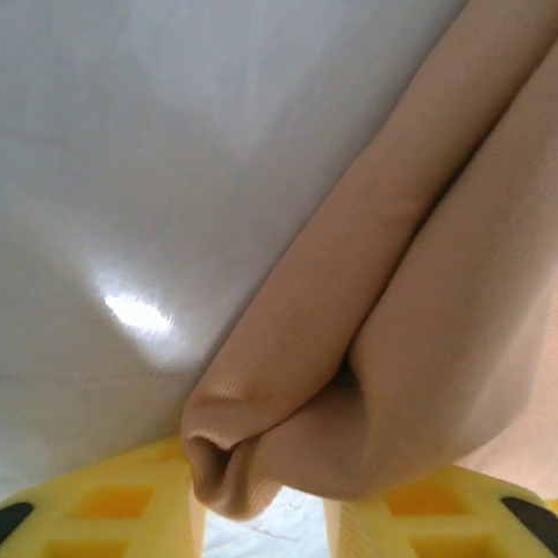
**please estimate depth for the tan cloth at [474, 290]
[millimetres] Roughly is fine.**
about 68 millimetres

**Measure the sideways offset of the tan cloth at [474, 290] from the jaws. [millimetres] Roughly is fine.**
right 31 millimetres

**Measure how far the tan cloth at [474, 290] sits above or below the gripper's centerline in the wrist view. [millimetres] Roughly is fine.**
up 41 millimetres

